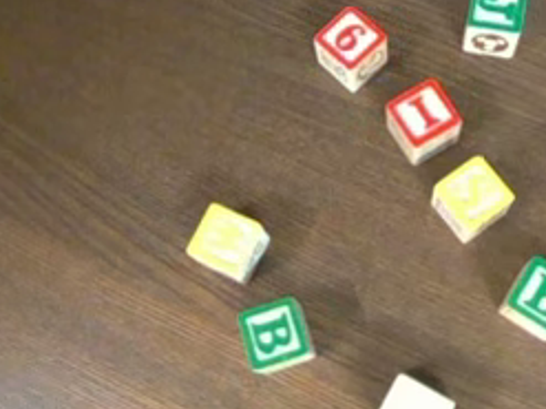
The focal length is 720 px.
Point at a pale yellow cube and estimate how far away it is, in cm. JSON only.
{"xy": [231, 244], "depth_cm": 37.1}
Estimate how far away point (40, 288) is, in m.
0.405
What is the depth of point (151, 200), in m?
0.415
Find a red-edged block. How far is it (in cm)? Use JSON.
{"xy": [421, 113], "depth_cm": 38.4}
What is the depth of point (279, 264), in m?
0.398
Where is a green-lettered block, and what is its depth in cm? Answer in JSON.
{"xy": [275, 323], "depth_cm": 35.8}
